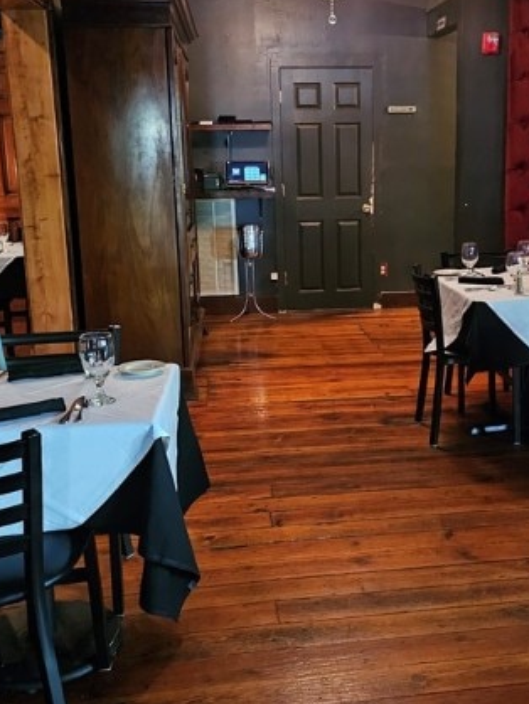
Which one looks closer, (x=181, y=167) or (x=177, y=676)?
(x=177, y=676)

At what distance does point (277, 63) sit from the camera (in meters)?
7.15

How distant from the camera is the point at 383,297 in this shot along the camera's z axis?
7606 millimetres

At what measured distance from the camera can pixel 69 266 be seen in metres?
4.63

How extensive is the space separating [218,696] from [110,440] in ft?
2.67

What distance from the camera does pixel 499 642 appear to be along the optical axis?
7.99 feet

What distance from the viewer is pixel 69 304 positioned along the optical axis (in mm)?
4642

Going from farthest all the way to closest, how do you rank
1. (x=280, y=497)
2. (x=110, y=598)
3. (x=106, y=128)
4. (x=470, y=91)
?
1. (x=470, y=91)
2. (x=106, y=128)
3. (x=280, y=497)
4. (x=110, y=598)

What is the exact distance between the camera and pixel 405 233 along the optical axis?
24.6 feet

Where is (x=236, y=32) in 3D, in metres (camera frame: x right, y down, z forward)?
(-0.25, -2.89, 7.11)

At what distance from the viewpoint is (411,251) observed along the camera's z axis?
7565 millimetres

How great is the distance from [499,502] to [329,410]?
4.85 ft

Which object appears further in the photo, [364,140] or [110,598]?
[364,140]

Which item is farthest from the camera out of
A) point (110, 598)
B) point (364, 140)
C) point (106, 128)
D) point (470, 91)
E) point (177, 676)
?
point (364, 140)

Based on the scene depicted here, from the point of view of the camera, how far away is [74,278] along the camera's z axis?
4.73m

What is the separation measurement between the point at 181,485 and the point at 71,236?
259 centimetres

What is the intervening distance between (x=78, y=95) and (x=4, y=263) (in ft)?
4.98

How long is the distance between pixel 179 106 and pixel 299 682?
11.7 ft

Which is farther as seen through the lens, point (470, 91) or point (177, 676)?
point (470, 91)

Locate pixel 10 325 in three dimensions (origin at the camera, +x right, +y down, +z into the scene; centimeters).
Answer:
(-199, -21, 640)

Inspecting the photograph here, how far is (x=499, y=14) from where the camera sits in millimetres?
6017

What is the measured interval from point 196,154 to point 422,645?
5.60 metres

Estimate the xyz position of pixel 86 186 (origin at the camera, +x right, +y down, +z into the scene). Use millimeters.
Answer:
(-1031, -971, 4675)
